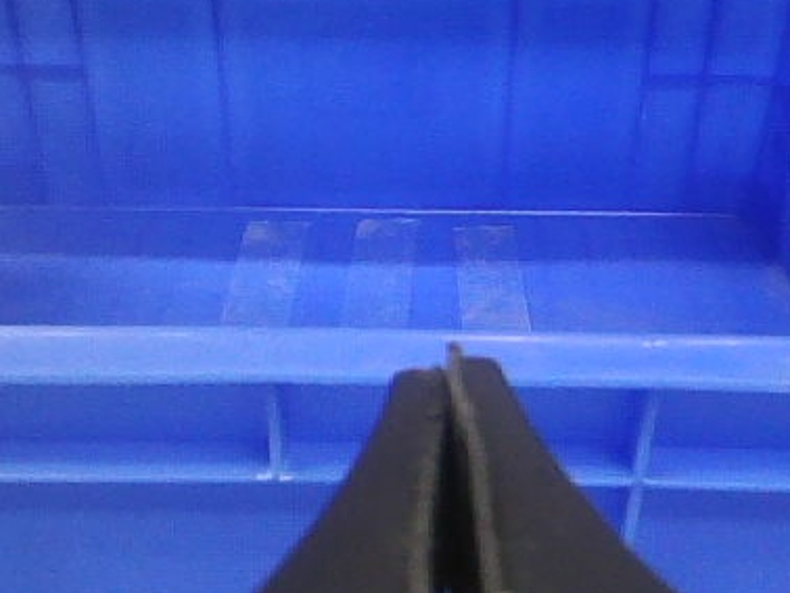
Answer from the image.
- fingertip-to-box @ (x=78, y=353) lateral offset: 6.2 cm left.
- tool tip to the box @ (x=78, y=353) along axis: 5.5 cm.
